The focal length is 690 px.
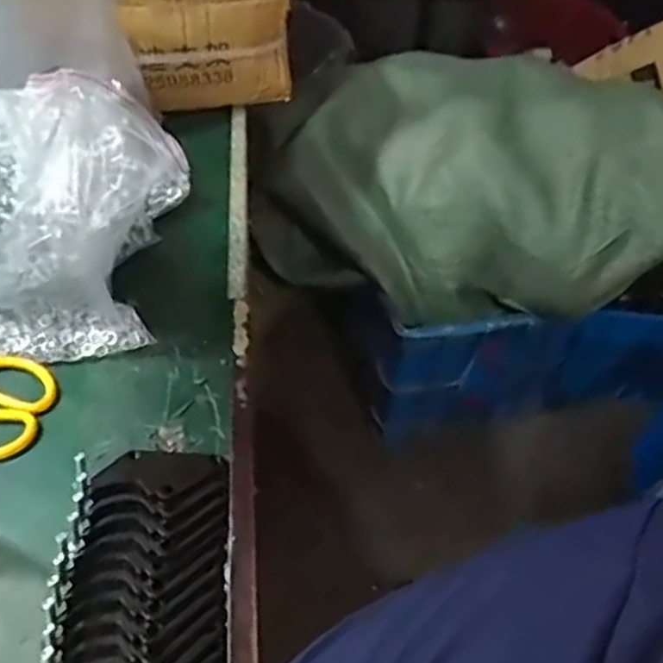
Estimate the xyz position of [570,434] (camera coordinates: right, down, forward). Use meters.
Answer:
(0.451, 0.194, 1.292)

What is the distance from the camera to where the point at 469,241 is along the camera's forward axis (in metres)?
1.14

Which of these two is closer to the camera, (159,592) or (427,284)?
(159,592)

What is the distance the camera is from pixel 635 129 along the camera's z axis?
1086mm

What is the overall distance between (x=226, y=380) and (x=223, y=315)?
0.270 ft

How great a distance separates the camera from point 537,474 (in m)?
1.31

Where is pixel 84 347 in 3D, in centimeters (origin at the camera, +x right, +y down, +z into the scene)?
(-23.3, 1.5, 65.7)

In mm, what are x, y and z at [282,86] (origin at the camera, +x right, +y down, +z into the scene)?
(-68, -339, 950)

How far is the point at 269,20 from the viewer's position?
2.881 feet

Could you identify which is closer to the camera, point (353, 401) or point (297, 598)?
point (297, 598)

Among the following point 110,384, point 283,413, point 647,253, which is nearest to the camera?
point 110,384

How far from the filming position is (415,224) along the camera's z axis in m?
1.16

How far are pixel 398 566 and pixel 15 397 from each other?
0.85m

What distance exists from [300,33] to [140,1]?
881mm

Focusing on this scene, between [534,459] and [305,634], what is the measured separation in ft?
1.74

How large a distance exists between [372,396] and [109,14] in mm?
889

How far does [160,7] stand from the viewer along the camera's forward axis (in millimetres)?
834

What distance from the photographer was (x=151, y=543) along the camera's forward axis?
522 millimetres

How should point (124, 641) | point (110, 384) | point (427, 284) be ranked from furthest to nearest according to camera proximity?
point (427, 284) > point (110, 384) > point (124, 641)

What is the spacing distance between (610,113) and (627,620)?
43.64 inches

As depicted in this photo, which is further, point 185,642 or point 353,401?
point 353,401

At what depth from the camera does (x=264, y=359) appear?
139.7 cm

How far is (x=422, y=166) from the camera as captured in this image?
3.856ft
